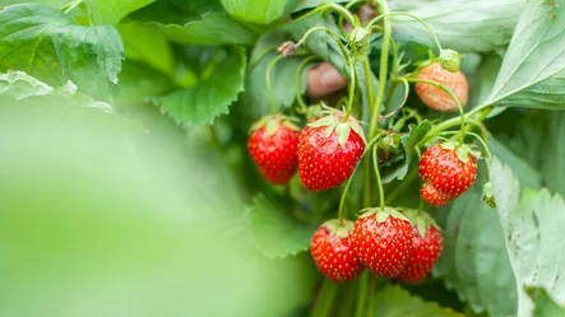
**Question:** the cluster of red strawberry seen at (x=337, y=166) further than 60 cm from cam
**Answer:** Nope.

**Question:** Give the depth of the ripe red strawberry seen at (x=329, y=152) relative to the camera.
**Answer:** 45.4 cm.

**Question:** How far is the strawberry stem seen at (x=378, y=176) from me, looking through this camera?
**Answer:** 45.1 cm.

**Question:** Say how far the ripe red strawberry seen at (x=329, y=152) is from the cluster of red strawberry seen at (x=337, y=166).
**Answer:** 0.7 cm.

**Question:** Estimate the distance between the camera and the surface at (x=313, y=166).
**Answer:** 46.1 cm.

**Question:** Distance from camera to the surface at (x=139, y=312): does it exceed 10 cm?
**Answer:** Yep.

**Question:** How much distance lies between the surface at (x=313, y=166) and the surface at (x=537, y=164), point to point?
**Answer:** 14.7 cm.

